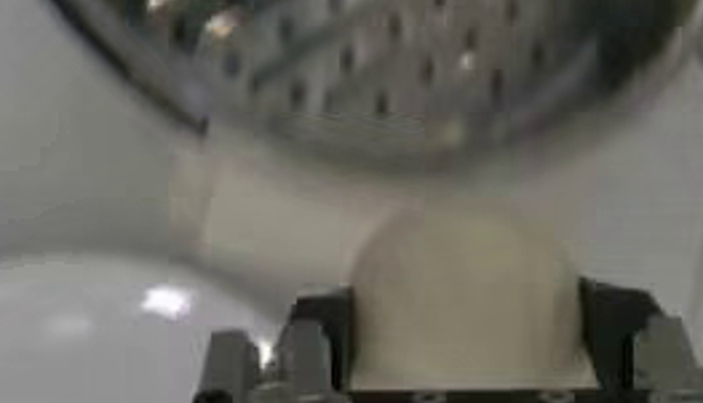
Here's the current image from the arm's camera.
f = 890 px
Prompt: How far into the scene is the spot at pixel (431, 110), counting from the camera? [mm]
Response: 370 mm

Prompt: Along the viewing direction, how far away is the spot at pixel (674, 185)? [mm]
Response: 590 mm

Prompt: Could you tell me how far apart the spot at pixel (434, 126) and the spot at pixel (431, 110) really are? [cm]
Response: 0.7 cm

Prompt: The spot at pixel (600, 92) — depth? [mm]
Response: 329 mm

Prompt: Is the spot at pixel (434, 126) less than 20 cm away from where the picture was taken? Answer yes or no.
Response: no

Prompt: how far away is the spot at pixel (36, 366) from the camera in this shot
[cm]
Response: 47.1 cm

